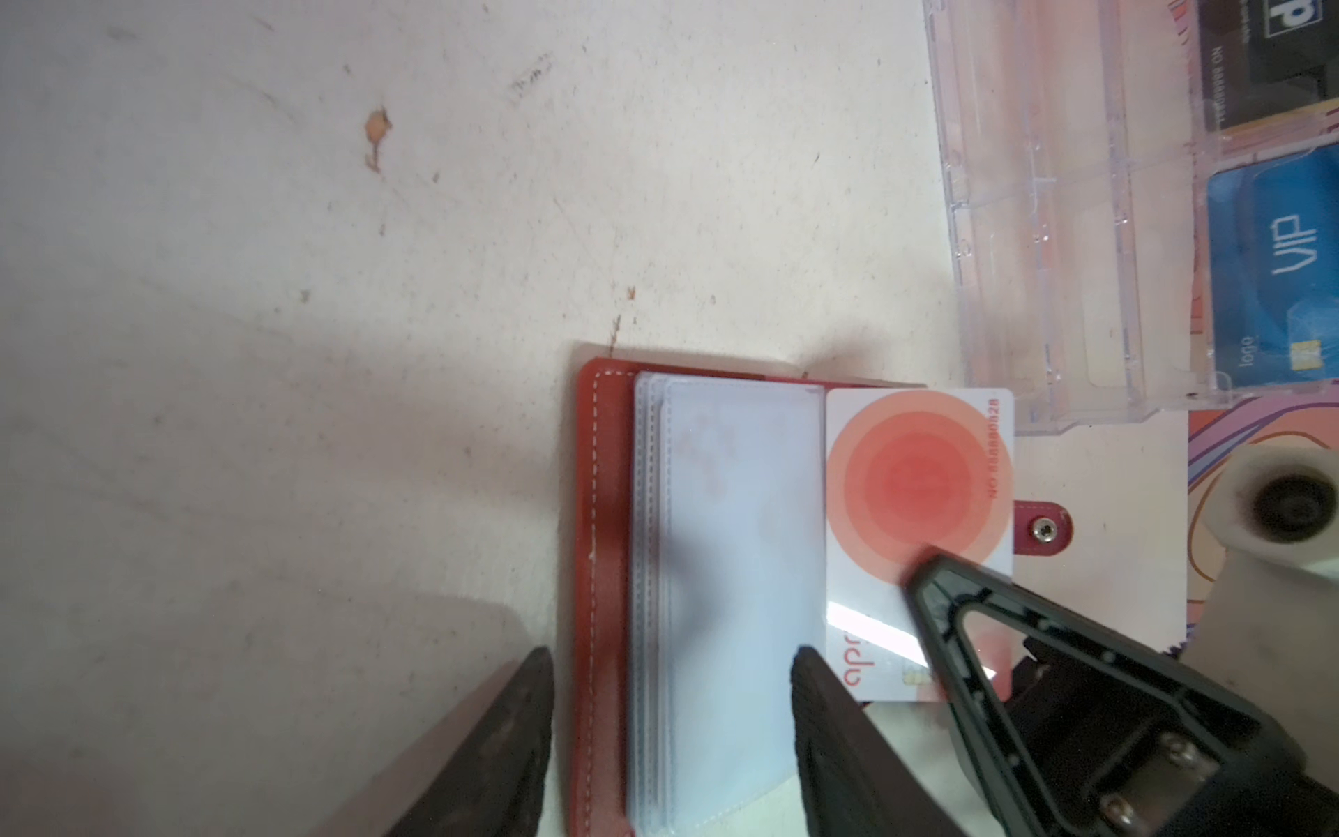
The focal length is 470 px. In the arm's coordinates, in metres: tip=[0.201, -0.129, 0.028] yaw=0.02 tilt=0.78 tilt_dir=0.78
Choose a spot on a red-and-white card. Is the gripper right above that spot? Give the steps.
Red-and-white card: at (916, 471)
Spot straight below the gripper: (640, 660)
Offset right in the picture ≈ 0.082 m
Offset up in the picture ≈ 0.036 m
Picture right, in the arm's axes = (cos(yaw), sin(yaw)) = (cos(0.02), sin(0.02)) = (1.000, 0.020)
Picture up, in the arm's axes = (-sin(yaw), cos(yaw)) = (-0.020, 1.000)
Move = offset right * picture right + offset up * picture up = 0.082 * (1.000, 0.020) + 0.036 * (-0.020, 1.000) = (0.081, 0.038) m
Target = tip + move = (0.201, -0.129) + (0.081, 0.038) = (0.282, -0.091) m
Length of the move = sqrt(0.081^2 + 0.038^2) = 0.089 m
Lined up (within 0.02 m)? 0.089 >= 0.02, so no
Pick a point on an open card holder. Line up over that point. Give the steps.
Open card holder: at (605, 508)
Spot straight below the gripper: (640, 660)
Offset right in the picture ≈ -0.006 m
Offset up in the picture ≈ 0.031 m
Picture right, in the arm's axes = (cos(yaw), sin(yaw)) = (cos(0.02), sin(0.02)) = (1.000, 0.020)
Picture up, in the arm's axes = (-sin(yaw), cos(yaw)) = (-0.020, 1.000)
Move = offset right * picture right + offset up * picture up = -0.006 * (1.000, 0.020) + 0.031 * (-0.020, 1.000) = (-0.007, 0.031) m
Target = tip + move = (0.201, -0.129) + (-0.007, 0.031) = (0.194, -0.098) m
Length of the move = sqrt((-0.007)^2 + 0.031^2) = 0.032 m
Lined up to begin with (within 0.02 m)? 0.032 >= 0.02, so no
